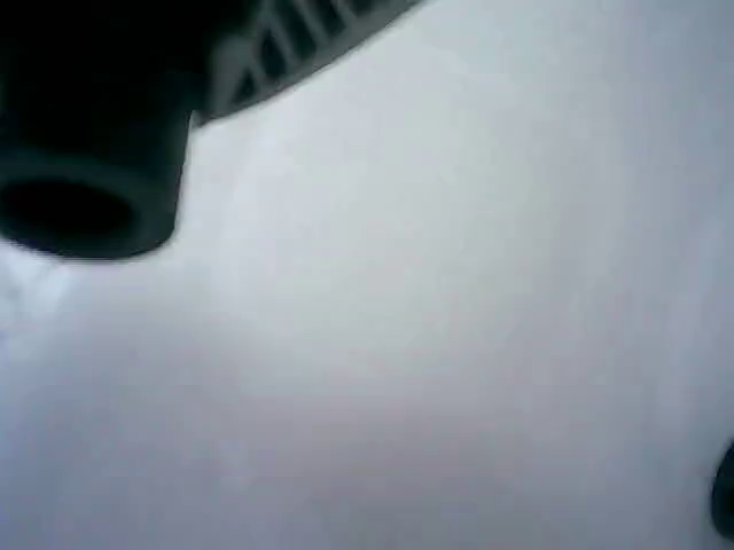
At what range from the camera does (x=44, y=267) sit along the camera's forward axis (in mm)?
180

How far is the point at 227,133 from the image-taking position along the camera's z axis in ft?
0.571

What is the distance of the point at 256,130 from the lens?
17.4 centimetres

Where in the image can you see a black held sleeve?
(86, 173)

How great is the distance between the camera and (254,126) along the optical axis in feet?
0.571

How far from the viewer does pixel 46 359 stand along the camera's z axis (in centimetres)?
18.7
